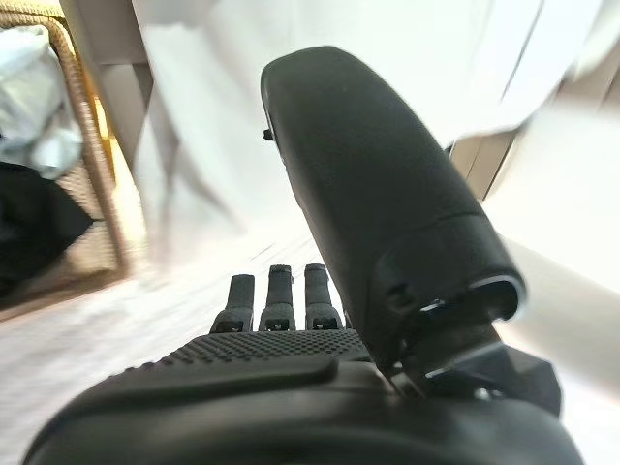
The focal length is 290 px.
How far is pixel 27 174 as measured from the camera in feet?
1.539

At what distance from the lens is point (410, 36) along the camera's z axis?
467 mm

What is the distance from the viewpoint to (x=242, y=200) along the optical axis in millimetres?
551

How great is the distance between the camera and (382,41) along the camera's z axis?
44.1 cm

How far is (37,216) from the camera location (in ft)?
1.618

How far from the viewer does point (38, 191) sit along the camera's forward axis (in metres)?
0.485
